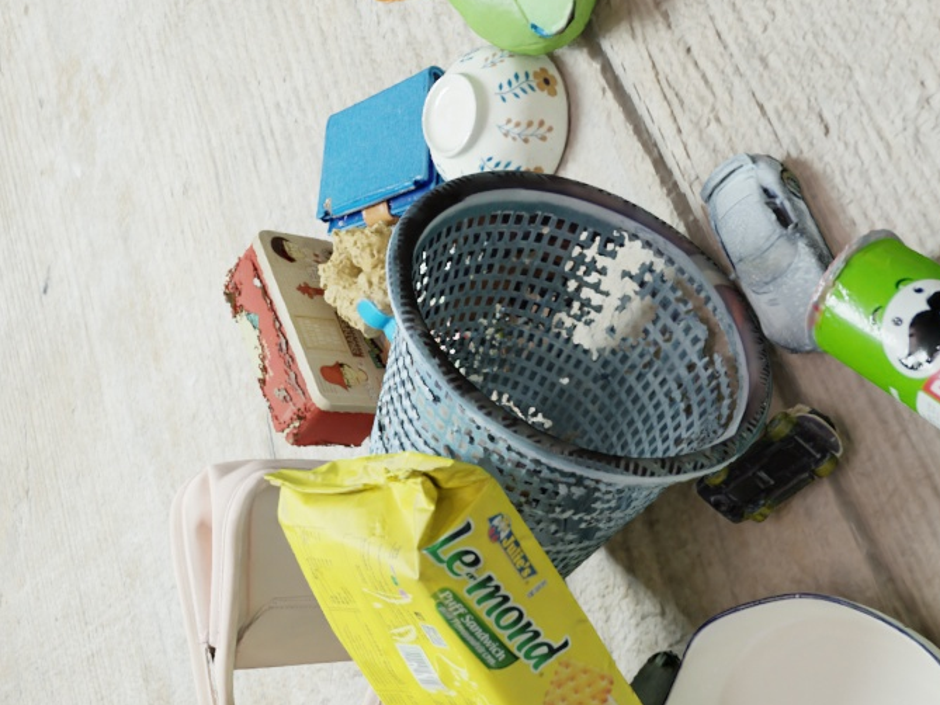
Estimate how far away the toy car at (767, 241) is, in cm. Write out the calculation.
Opposite edges: (727, 160), (816, 351)
Actual span ≈ 11.9 cm
Span in pixels = sqrt((816 - 727)^2 + (351 - 160)^2) = 211 px
Focal length ≈ 1290 px
Depth = focal length * actual span / span in pixels = 1290 * 11.9 / 211 = 72.8 cm
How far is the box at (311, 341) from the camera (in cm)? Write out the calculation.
Opposite edges: (270, 231), (350, 446)
Actual span ≈ 18.0 cm
Span in pixels = sqrt((350 - 270)^2 + (446 - 231)^2) = 229 px
Depth = focal length * actual span / span in pixels = 1290 * 18.0 / 229 = 101.4 cm
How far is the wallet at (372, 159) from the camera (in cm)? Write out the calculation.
Opposite edges: (440, 68), (326, 230)
Actual span ≈ 15.1 cm
Span in pixels = sqrt((440 - 326)^2 + (230 - 68)^2) = 198 px
Depth = focal length * actual span / span in pixels = 1290 * 15.1 / 198 = 98.4 cm
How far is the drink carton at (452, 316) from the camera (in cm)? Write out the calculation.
Opposite edges: (419, 251), (485, 390)
Actual span ≈ 10.5 cm
Span in pixels = sqrt((485 - 419)^2 + (390 - 251)^2) = 154 px
Depth = focal length * actual span / span in pixels = 1290 * 10.5 / 154 = 88.0 cm
